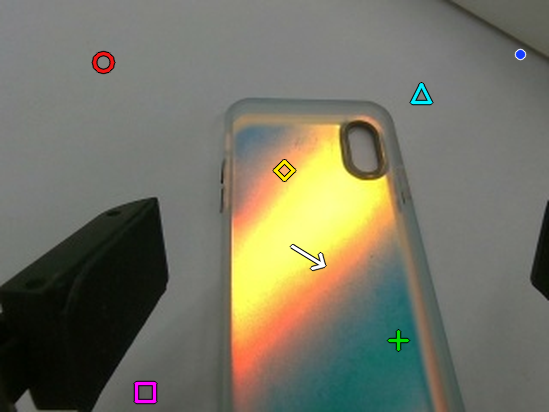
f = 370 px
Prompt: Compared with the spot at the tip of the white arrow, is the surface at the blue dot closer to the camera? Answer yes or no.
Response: no

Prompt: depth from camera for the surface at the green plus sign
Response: 4.9 in.

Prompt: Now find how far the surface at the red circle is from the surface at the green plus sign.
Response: It comes to 7.0 in.

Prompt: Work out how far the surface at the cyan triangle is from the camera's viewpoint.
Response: 7.4 in from the camera.

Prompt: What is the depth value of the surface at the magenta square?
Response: Its depth is about 4.5 in.

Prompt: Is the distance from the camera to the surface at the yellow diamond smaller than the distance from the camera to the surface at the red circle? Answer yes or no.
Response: yes

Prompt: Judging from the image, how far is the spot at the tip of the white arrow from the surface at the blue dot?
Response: Estimated: 7.4 in.

